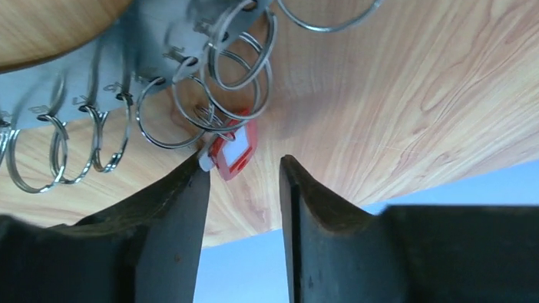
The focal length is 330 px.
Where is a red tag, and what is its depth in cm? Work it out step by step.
Location: (231, 153)
Edge pixels: (214, 164), (256, 139)
Size in the image = sqrt((256 - 214)**2 + (164 - 139)**2) = 49 px
Real size ~ 2.0 cm
Depth = focal length * real size / size in the image = 330 * 2.0 / 49 = 13.5 cm
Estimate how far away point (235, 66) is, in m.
0.095
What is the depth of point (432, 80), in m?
0.138
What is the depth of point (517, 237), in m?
0.032
